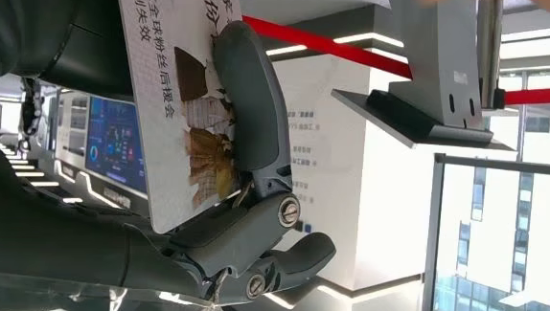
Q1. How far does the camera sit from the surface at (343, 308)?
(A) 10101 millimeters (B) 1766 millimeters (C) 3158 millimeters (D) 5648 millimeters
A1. C

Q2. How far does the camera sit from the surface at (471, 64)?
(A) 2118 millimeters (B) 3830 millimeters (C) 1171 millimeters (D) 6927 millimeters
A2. C

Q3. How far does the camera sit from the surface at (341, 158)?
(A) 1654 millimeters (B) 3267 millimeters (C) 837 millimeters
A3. B

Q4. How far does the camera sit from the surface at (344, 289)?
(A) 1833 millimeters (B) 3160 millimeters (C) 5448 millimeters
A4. B

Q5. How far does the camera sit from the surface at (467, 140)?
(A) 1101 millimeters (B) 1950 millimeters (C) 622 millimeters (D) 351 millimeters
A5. A

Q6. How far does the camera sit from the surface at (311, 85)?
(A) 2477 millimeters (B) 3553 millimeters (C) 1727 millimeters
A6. B

